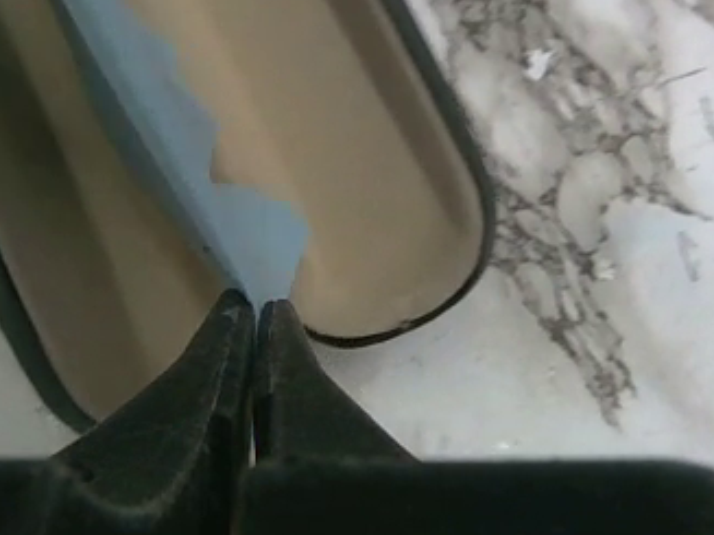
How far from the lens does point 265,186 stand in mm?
203

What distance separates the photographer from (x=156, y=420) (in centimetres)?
9.1

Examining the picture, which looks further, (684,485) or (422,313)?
(422,313)

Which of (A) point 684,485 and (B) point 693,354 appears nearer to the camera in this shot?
(A) point 684,485

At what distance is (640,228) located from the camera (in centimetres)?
22.1

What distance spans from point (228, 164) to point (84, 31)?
0.173 ft

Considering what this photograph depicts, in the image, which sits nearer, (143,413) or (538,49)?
(143,413)

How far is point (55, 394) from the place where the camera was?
0.151m

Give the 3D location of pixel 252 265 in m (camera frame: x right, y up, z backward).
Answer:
(-0.020, 0.001, -0.165)

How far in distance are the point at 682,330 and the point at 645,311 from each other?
0.035 feet

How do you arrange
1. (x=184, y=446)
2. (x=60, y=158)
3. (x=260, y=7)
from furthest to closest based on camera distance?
(x=260, y=7), (x=60, y=158), (x=184, y=446)

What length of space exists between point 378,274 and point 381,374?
0.031 meters

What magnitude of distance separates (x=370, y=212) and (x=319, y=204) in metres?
0.014

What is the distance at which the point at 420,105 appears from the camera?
17.2 cm

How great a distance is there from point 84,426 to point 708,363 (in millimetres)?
152

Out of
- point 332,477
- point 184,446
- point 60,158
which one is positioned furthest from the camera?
point 60,158

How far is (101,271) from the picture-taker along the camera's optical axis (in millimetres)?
169

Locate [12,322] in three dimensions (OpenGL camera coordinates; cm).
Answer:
(-6.2, -1.0, -15.2)

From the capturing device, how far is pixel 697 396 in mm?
219

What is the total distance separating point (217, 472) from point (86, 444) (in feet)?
0.052

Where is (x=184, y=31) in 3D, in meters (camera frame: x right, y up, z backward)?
(-0.043, 0.058, -0.205)

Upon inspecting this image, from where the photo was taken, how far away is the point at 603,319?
21.7 cm

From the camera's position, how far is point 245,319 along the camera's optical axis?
0.426ft
